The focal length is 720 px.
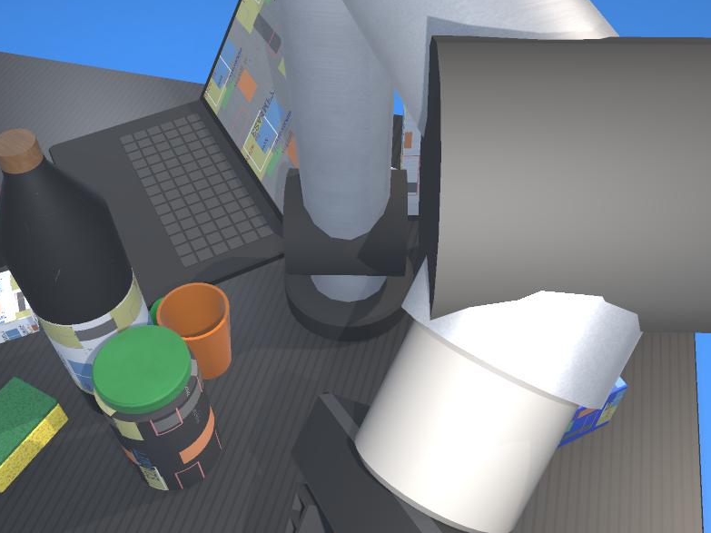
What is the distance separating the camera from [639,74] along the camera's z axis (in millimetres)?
223

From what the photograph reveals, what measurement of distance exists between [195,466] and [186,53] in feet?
6.874

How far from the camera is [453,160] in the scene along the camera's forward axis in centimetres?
21.4

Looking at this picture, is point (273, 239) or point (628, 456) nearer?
point (628, 456)

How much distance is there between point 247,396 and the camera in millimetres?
721

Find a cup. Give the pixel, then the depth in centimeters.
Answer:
[198,319], 73.7 centimeters

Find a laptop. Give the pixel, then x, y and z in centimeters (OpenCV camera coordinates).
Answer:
(202, 166), at (-19.9, -13.0, 92.8)

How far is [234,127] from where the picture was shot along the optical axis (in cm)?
94.8

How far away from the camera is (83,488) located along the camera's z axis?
66.0cm

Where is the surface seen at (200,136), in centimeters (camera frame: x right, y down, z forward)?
(-21.0, -17.6, 96.8)

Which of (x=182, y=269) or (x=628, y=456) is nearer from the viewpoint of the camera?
(x=628, y=456)

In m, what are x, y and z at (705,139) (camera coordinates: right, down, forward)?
(0.105, -0.038, 0.214)

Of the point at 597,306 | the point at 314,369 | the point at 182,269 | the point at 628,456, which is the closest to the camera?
the point at 597,306

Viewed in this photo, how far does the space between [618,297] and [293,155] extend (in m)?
0.650

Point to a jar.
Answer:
[157, 406]

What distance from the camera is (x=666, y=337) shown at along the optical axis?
30.01 inches

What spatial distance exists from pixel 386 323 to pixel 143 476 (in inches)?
11.06

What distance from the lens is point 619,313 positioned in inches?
9.27

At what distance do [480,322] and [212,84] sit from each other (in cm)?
84.1

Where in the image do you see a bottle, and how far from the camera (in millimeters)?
(64, 256), 534 millimeters

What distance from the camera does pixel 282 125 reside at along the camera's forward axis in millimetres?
864
